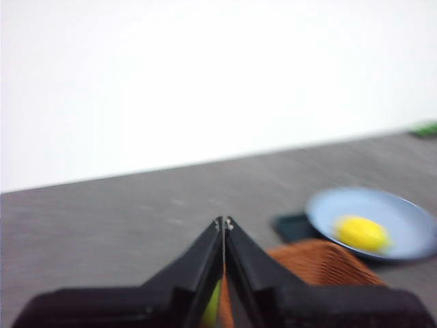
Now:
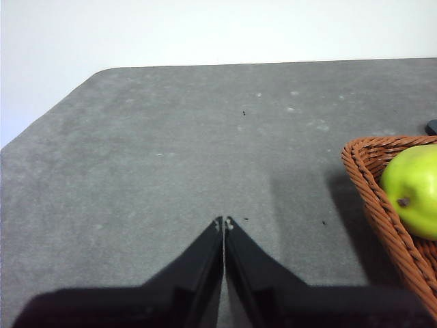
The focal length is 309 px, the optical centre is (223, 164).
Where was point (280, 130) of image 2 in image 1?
[167, 246]
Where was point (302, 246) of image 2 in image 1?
out of view
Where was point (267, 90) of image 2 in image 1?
[154, 201]
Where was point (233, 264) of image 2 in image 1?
on the gripper
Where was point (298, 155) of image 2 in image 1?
hidden
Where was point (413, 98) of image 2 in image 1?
[265, 194]
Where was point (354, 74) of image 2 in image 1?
[223, 174]
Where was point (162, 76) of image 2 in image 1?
[51, 198]
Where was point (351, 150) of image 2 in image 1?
hidden
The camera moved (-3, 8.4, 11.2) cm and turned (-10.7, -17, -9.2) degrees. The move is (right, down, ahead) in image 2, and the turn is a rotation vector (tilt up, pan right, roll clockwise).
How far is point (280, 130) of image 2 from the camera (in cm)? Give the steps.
Match in image 1: (167, 246)
Lens distortion: small
Without the rotation = (167, 246) rotated by (10.7, 17, 9.2) degrees = (252, 183)
Parallax in y = 183 − 130 = 53 px
Pixels from centre = 183 − 164 = 19 px
Depth = (focal length × move down − pixels from centre × move ahead) ÷ parallax = (309 × 8.4 − 19 × 11.2) ÷ 53 = (2595.6 − 212.8) ÷ 53 = 2382.8 ÷ 53 = 45.0 cm
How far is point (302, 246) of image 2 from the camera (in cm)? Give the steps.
Match in image 1: out of view, so can't triangulate
Depth by eye ≈ 27.1 cm
